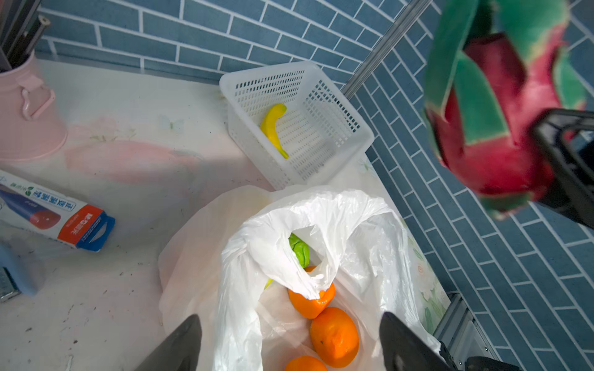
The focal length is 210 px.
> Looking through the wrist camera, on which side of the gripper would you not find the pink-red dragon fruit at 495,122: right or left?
Left
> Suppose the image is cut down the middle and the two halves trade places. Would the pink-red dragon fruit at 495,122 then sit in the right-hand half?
No
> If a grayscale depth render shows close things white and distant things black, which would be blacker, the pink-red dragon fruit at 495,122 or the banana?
The banana
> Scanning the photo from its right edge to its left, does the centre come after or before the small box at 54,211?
Before
